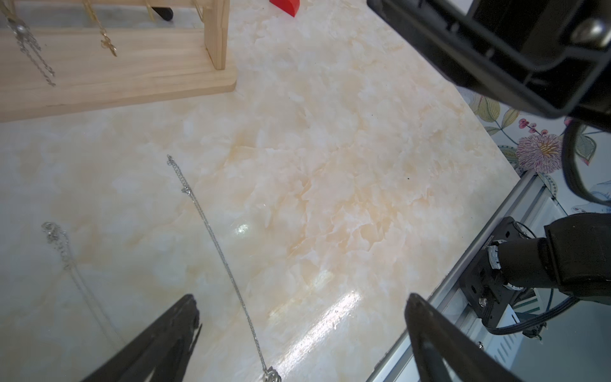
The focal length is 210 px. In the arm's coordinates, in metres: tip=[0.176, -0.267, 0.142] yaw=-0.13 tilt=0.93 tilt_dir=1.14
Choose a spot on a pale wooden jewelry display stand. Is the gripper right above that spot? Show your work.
Pale wooden jewelry display stand: pixel (115, 75)
Spot straight below the gripper: (253, 294)
Error right in the picture ≈ -0.158 m
Error up in the picture ≈ 0.193 m
Picture right, in the arm's axes = (cos(yaw), sin(yaw)) = (cos(-0.13), sin(-0.13)) = (0.992, -0.130)
Picture up, in the arm's axes = (-sin(yaw), cos(yaw)) = (0.130, 0.992)
Move = error right × picture right + error up × picture up = -0.158 × (0.992, -0.130) + 0.193 × (0.130, 0.992) = (-0.132, 0.212) m
Goal = tip + move = (0.176, -0.267) + (-0.132, 0.212) = (0.044, -0.055) m
Length of the move = √((-0.132)² + 0.212²) = 0.250 m
Lined up (within 0.02 m)? 0.250 ≥ 0.02, so no
